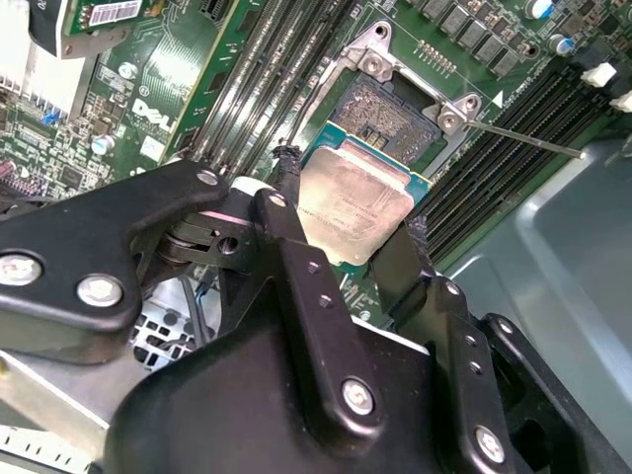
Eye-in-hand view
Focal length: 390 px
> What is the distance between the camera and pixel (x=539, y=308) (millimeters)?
177
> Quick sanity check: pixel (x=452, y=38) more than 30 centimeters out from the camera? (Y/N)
N.
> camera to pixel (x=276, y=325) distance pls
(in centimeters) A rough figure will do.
8
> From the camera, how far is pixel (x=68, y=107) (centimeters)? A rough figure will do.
20
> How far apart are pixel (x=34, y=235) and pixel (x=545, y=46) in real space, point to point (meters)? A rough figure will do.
0.20
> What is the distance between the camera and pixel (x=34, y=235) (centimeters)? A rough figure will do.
6
